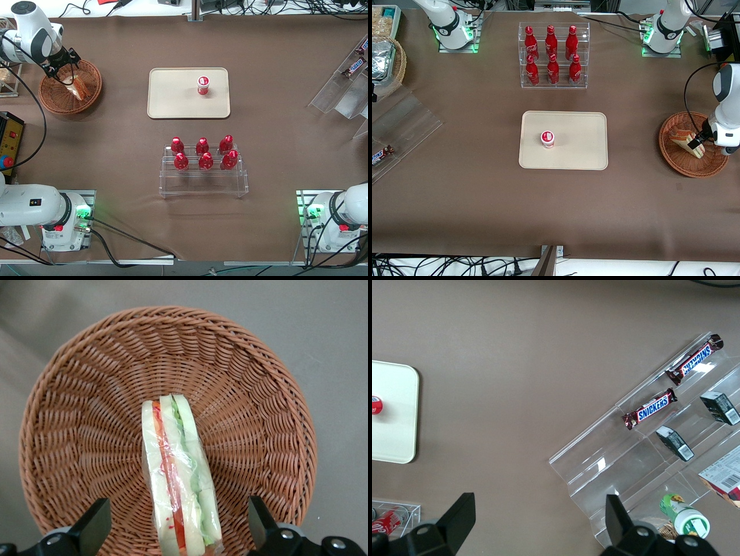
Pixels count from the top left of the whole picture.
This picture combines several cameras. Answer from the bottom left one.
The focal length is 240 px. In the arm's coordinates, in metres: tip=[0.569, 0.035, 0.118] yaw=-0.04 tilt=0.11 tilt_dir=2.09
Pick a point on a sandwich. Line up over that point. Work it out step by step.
Sandwich: pixel (179, 476)
Where the gripper would land: (180, 480)
Offset right in the picture ≈ -0.001 m
Offset up in the picture ≈ 0.003 m
Picture right, in the arm's axes = (cos(yaw), sin(yaw)) = (cos(-0.04), sin(-0.04)) = (0.999, -0.040)
Picture up, in the arm's axes = (-sin(yaw), cos(yaw)) = (0.040, 0.999)
Move = offset right × picture right + offset up × picture up = -0.001 × (0.999, -0.040) + 0.003 × (0.040, 0.999) = (-0.001, 0.003) m
Goal = tip + move = (0.569, 0.035) + (-0.001, 0.003) = (0.568, 0.038) m
Length of the move = √((-0.001)² + 0.003²) = 0.003 m
Lined up before the move (within 0.02 m)? 0.003 < 0.02, so yes
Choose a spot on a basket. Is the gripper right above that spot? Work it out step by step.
Basket: pixel (79, 417)
Where the gripper would land: (180, 480)
Offset right in the picture ≈ -0.126 m
Offset up in the picture ≈ 0.043 m
Picture right, in the arm's axes = (cos(yaw), sin(yaw)) = (cos(-0.04), sin(-0.04)) = (0.999, -0.040)
Picture up, in the arm's axes = (-sin(yaw), cos(yaw)) = (0.040, 0.999)
Move = offset right × picture right + offset up × picture up = -0.126 × (0.999, -0.040) + 0.043 × (0.040, 0.999) = (-0.124, 0.048) m
Goal = tip + move = (0.569, 0.035) + (-0.124, 0.048) = (0.445, 0.083) m
Length of the move = √((-0.124)² + 0.048²) = 0.133 m
Lined up (within 0.02 m)? 0.133 ≥ 0.02, so no
